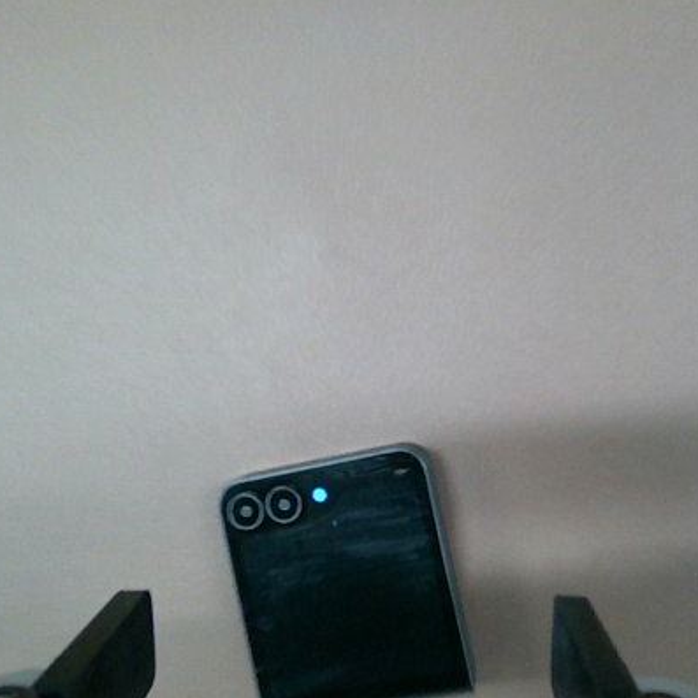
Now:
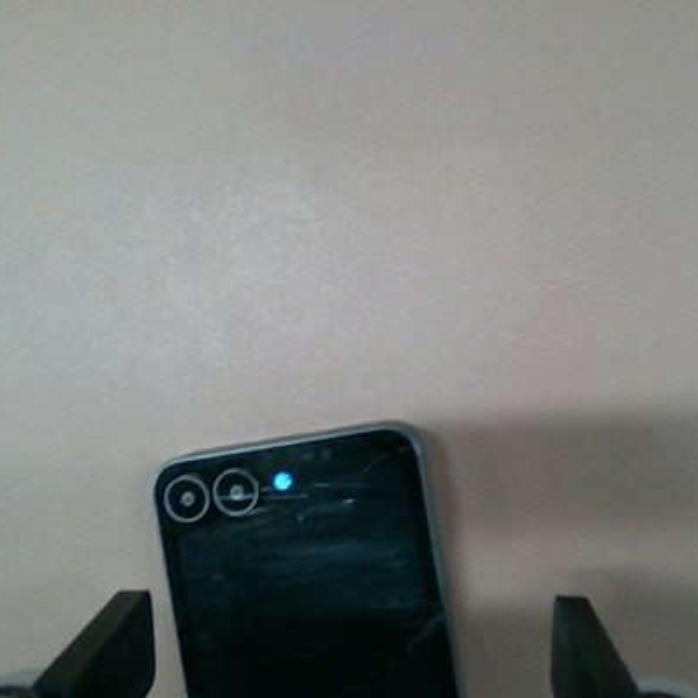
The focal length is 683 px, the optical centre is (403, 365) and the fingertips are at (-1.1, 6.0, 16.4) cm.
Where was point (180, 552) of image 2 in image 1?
[242, 553]
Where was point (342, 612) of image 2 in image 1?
[372, 593]
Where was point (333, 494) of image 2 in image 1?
[359, 504]
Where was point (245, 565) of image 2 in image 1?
[293, 561]
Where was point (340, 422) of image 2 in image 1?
[362, 446]
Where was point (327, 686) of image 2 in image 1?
[362, 653]
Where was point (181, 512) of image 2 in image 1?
[242, 522]
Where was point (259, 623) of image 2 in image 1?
[306, 606]
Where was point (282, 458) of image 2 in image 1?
[318, 476]
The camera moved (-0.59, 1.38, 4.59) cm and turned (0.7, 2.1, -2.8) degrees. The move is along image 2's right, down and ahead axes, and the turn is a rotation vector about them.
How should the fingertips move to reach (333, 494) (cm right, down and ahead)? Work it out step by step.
Match in image 1: (359, 504)
Lens distortion: small
With the camera's turn undone = (359, 504) rotated by (-0.7, -2.1, 2.8) degrees = (327, 510)
Parallax in y = 510 - 494 = 16 px
Pixels from centre = 510 - 365 = 145 px
Depth = (focal length * move down - pixels from centre * move ahead) / parallax = (683 * 1.38 - 145 * 4.59) / 16 = (942.54 - 665.55) / 16 = 276.99 / 16 = 17.3 cm
Right of the camera = (x - centre x) * depth / focal length = (333 - 403) * 17.3 / 683 = -1.8 cm
Down from the camera = (y - centre y) * depth / focal length = (494 - 365) * 17.3 / 683 = 3.3 cm
From the fingertips = (right, down, depth) - fingertips = (-1.8, 3.3, 17.3) - (-1.1, 6.0, 16.4) = (-0.7, -2.7, 0.9) cm
Would the fingertips close on that exact spot? no
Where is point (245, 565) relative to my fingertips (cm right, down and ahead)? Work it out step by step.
Match in image 1: (293, 561)
Lens distortion: small, but the shift is too small to rely on once the turn is undone
Depth ~ 17.9 cm
Right of the camera = (x - centre x) * depth / focal length = (245 - 403) * 17.9 / 683 = -4.1 cm
Down from the camera = (y - centre y) * depth / focal length = (565 - 365) * 17.9 / 683 = 5.2 cm
From the fingertips = (right, down, depth) - fingertips = (-4.1, 5.2, 17.9) - (-1.1, 6.0, 16.4) = (-3.0, -0.8, 1.5) cm
Would the fingertips close on that exact spot? no
